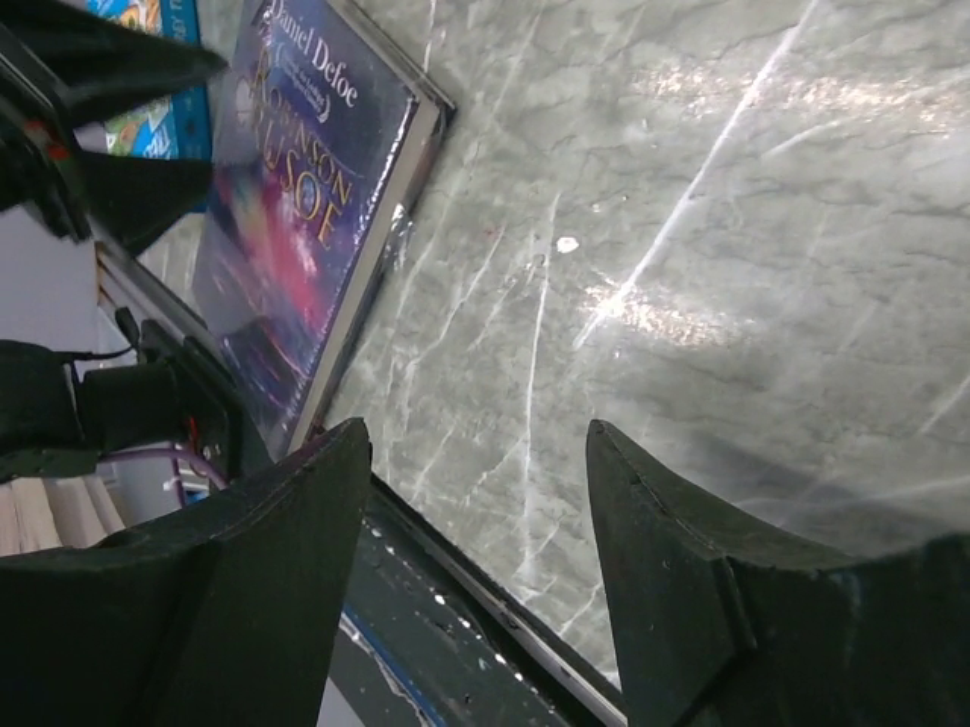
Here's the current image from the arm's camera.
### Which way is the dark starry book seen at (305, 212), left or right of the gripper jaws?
left

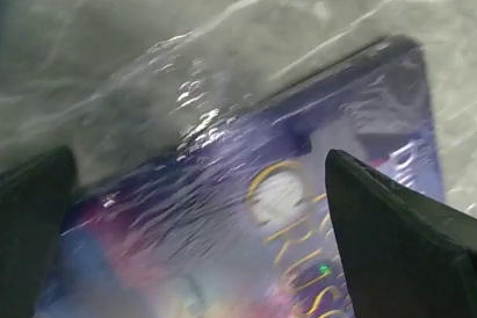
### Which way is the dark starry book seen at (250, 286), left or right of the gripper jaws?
right

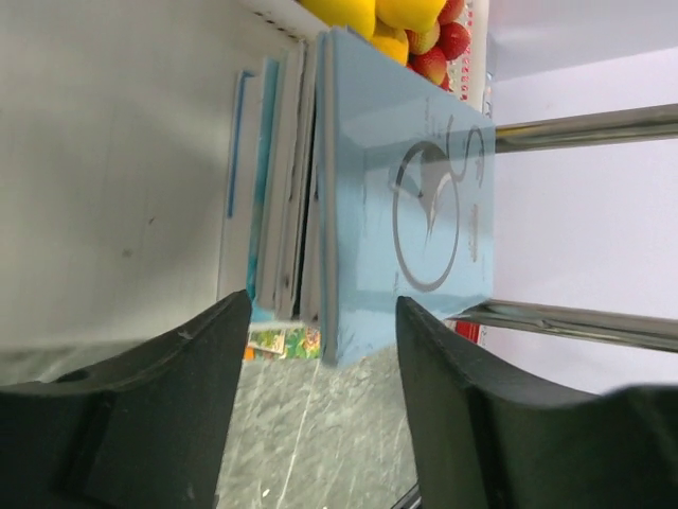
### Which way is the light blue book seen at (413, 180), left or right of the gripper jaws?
right

